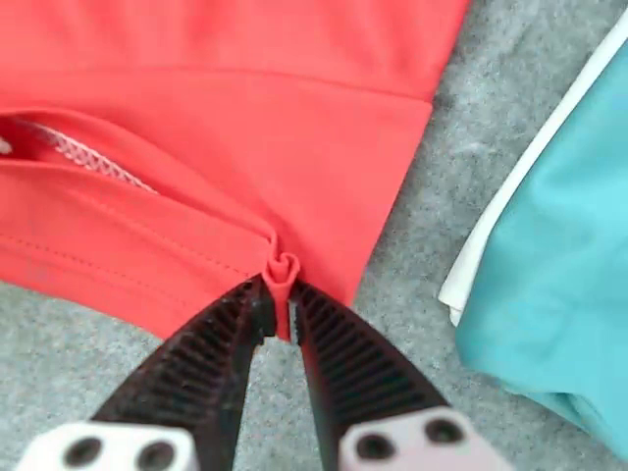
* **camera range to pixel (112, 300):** 0.159 metres
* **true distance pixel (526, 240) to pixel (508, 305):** 0.023 metres
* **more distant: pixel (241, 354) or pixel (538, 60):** Pixel (538, 60)
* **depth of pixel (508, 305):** 0.135 metres
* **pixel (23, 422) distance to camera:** 0.176 metres
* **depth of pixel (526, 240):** 0.143 metres
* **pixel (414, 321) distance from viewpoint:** 0.176 metres
